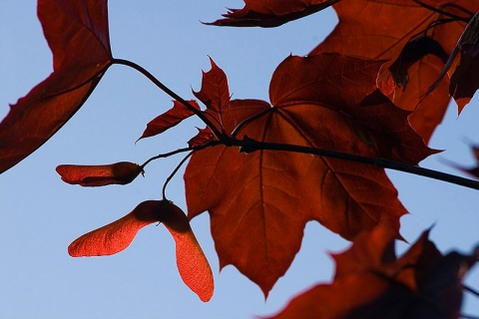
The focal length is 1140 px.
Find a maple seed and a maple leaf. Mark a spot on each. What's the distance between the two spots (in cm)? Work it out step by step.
Maple seed: at (144, 218), depth ≈ 47.4 cm
Maple leaf: at (298, 179), depth ≈ 52.1 cm
Difference in the image plane ≈ 6.8 cm
Depth difference = 52.1 − 47.4 = 4.7 cm
Total distance = √(difference in the image plane² + depth difference²) = √(6.8² + 4.7²) = 8.3 cm
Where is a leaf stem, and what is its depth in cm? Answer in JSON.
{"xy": [174, 96], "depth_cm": 45.0}
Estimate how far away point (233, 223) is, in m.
0.52
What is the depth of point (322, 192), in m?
0.52
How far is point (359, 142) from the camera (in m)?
0.49
